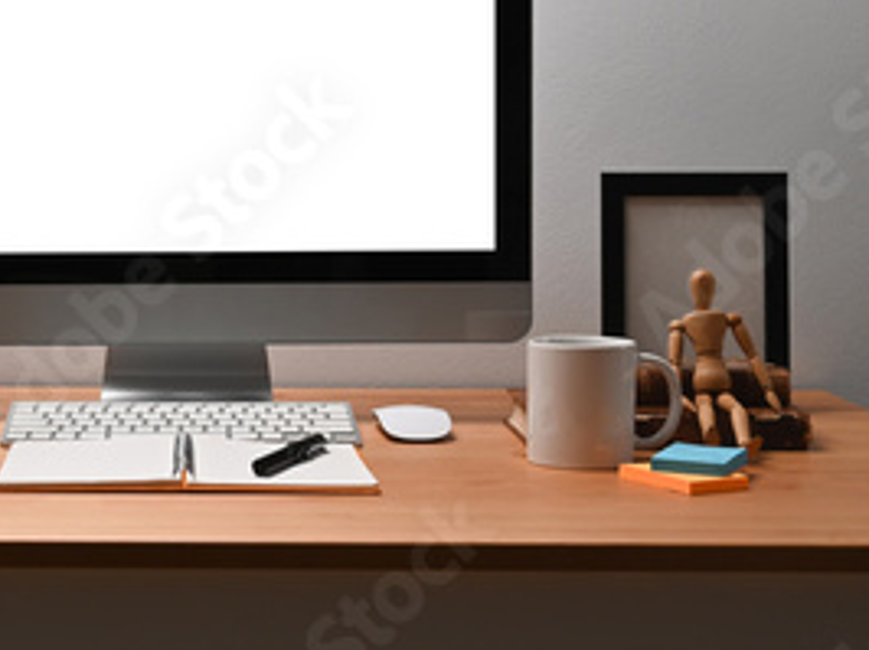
> Which is larger when measured along its greatest length, the wooden mannequin figure seen at (x=713, y=360) or the white keyboard seen at (x=181, y=419)?
(1) the white keyboard (2) the wooden mannequin figure
(1)
> How long would a straight line from the open notebook seen at (x=174, y=465) to the white ceramic mug seen at (x=589, y=400) be?
(1) 0.31 m (2) 0.16 m
(1)
> Figure out the length of the open notebook seen at (x=174, y=465).
(1) 1.04 m (2) 0.53 m (3) 2.07 m (4) 0.27 m
(4)
> Grasp planning: width of the white ceramic mug seen at (x=589, y=400)?
(1) 0.04 m (2) 0.02 m (3) 0.09 m (4) 0.20 m
(3)
> Could you work out the distance between the white keyboard seen at (x=181, y=419) and the monitor stand seen at (x=187, y=373)?
(1) 0.06 m (2) 0.12 m (3) 0.03 m (4) 0.24 m
(2)
